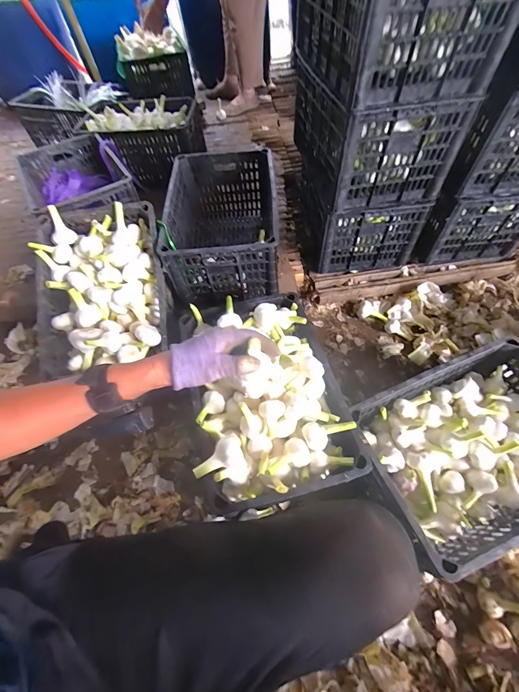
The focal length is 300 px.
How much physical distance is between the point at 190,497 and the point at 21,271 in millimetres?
902

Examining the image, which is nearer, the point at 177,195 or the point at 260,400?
the point at 260,400

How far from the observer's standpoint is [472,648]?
1.849ft

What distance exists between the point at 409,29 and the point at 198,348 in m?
0.669

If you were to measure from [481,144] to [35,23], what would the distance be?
144.7 centimetres

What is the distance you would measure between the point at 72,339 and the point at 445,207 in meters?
1.059

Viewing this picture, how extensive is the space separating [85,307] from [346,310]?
0.763 metres

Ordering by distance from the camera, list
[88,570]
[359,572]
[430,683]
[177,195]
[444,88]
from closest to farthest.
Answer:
[359,572] < [88,570] < [430,683] < [444,88] < [177,195]

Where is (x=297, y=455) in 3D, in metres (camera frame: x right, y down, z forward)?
(0.070, 0.204, 0.552)

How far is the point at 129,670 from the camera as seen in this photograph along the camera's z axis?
26.8cm

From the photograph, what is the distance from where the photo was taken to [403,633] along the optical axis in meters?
0.571

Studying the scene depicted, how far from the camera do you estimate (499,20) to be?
20.83 inches

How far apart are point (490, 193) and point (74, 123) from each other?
4.543ft

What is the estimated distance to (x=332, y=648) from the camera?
24.1cm

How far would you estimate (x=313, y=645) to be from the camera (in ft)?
0.788

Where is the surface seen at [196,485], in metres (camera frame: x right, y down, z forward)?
(-0.152, 0.337, 0.716)

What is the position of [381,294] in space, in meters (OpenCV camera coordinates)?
(0.404, -0.171, 0.983)

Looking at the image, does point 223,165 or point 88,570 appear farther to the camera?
point 223,165

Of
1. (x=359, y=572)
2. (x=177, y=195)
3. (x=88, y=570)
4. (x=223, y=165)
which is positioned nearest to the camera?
(x=359, y=572)

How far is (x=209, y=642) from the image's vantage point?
10.16 inches

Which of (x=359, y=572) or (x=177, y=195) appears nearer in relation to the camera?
(x=359, y=572)

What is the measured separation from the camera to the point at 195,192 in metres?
0.974

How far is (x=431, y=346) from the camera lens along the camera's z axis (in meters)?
0.868
